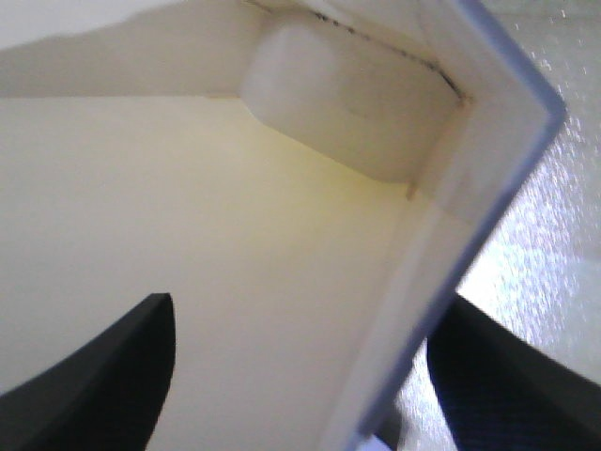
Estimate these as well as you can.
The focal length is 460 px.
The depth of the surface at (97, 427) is 7.8 cm.
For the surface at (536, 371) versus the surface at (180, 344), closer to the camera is the surface at (536, 371).
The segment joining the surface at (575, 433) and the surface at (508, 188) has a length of 10.0 cm.
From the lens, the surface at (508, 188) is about 15.0 cm away.
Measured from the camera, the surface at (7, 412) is 6.9 cm away.
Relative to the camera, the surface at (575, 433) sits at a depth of 6.2 cm.
